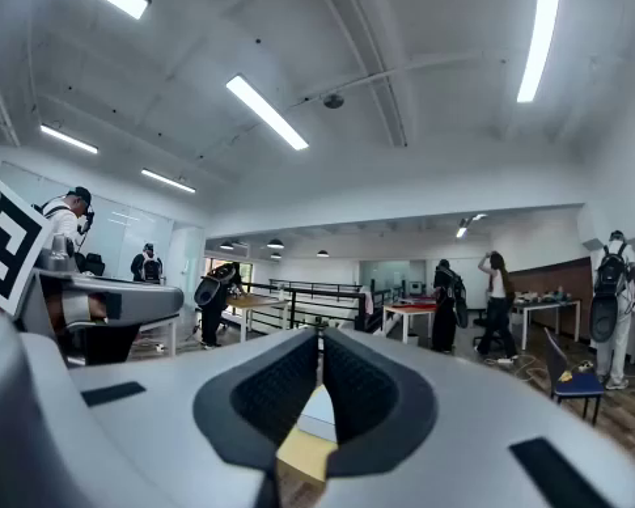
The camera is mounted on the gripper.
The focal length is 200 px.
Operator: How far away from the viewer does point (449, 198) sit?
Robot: The camera depth at point (449, 198) is 248 centimetres.
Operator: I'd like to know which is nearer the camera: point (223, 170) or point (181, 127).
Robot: Of point (223, 170) and point (181, 127), the one in front from the camera's view is point (181, 127).
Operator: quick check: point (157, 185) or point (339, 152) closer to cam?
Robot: Of point (157, 185) and point (339, 152), the lower depth value goes to point (339, 152).
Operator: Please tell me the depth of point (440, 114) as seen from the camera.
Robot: The camera is separated from point (440, 114) by 218 centimetres.
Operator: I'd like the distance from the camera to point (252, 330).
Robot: Relative to the camera, point (252, 330) sits at a depth of 396 centimetres.
